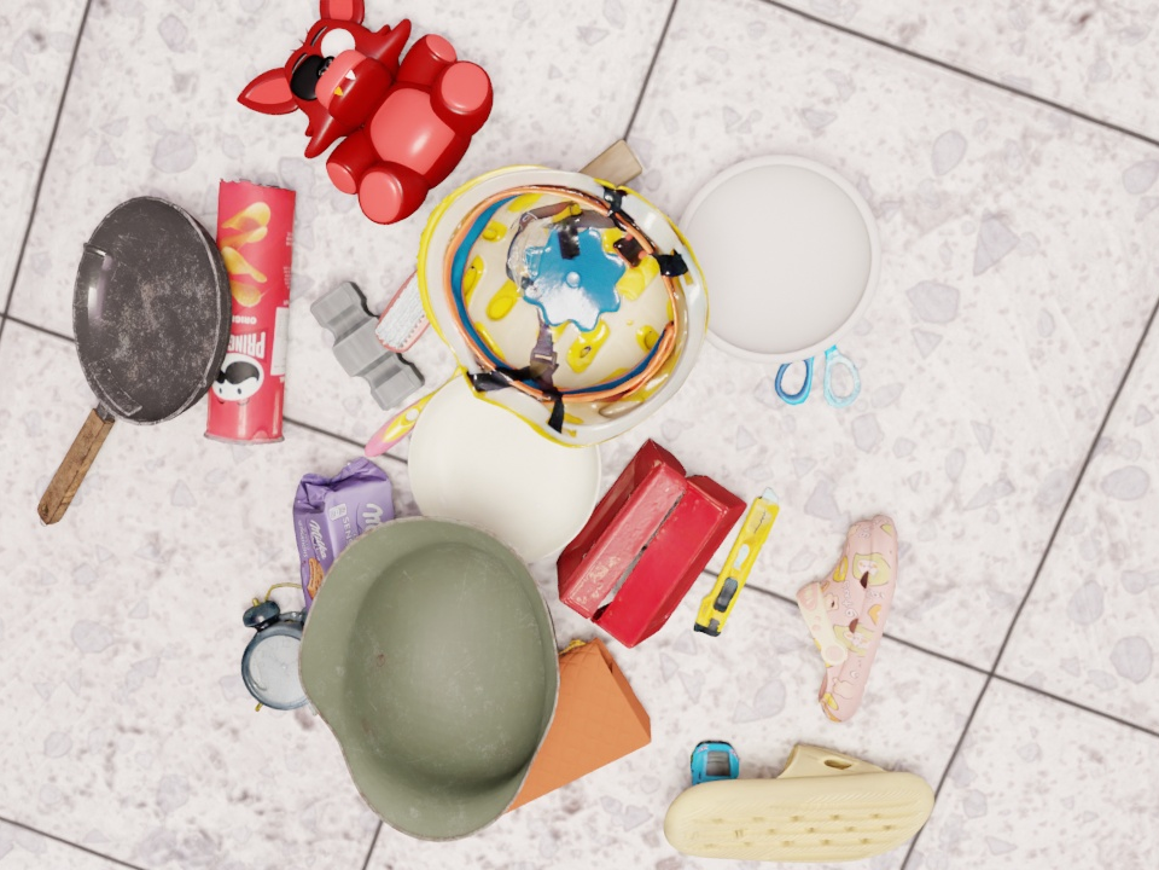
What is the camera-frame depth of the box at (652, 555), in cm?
99.0
